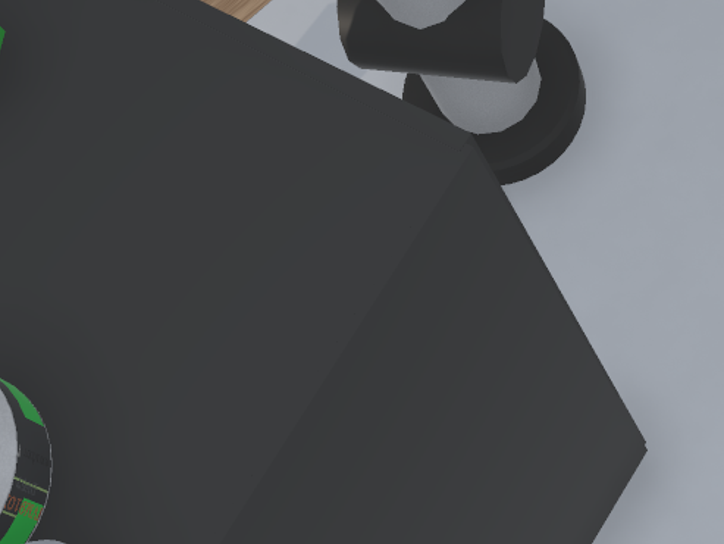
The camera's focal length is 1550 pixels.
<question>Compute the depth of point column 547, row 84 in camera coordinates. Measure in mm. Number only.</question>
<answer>1082</answer>
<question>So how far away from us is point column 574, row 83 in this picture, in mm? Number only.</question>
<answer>1077</answer>
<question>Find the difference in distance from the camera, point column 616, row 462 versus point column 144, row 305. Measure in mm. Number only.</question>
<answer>366</answer>
